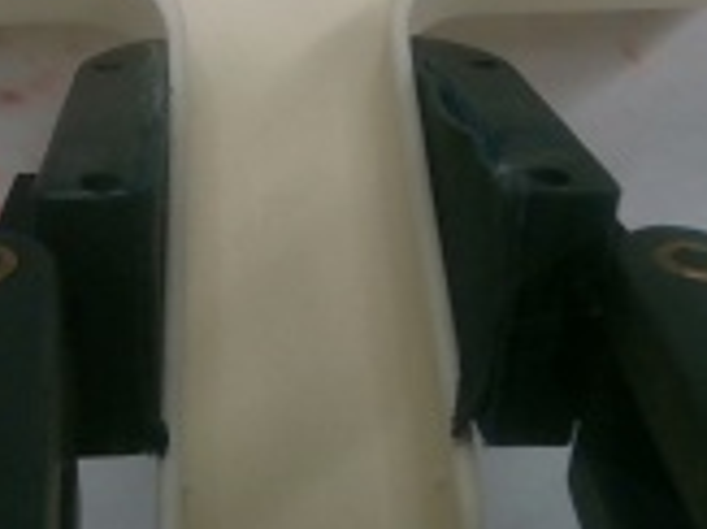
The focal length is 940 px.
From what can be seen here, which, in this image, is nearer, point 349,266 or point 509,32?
point 349,266

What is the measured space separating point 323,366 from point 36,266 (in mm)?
40

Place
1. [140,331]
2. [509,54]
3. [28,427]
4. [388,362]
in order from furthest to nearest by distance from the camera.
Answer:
[509,54] > [388,362] > [140,331] > [28,427]

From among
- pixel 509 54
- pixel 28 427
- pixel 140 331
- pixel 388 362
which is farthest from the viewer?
pixel 509 54

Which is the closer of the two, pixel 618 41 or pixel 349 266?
pixel 349 266

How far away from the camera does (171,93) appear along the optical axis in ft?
0.291

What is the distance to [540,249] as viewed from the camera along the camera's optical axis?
0.075 metres

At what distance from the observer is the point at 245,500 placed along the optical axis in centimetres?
9.5

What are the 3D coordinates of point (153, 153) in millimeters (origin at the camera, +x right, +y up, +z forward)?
(-16, 9, 75)

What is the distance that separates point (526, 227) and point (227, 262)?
0.125ft

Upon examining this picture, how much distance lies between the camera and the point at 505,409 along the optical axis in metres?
0.081

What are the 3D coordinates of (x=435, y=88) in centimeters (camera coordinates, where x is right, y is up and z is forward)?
(0.8, 1.7, 9.1)

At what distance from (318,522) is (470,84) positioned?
45mm

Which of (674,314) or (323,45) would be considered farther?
(323,45)

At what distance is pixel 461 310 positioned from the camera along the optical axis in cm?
8.5

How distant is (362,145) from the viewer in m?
0.106

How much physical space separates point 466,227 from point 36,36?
9.8 centimetres

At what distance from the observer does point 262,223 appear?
0.103 metres

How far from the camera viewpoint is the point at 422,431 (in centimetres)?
9.5

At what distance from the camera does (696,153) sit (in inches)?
5.84

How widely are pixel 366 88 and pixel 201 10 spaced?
2.2 centimetres

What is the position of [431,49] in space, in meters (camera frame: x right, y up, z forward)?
(0.008, 0.022, 0.098)

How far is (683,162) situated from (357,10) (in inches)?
2.47
